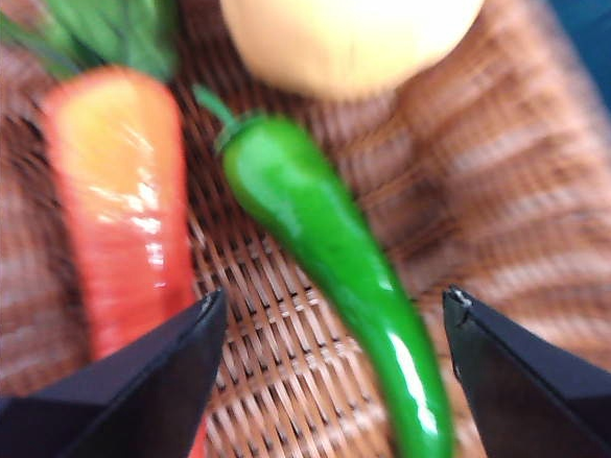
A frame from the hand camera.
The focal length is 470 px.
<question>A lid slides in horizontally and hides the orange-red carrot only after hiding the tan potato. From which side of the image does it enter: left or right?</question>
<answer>right</answer>
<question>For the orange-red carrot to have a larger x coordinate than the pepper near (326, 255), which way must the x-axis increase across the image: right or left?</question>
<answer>left</answer>
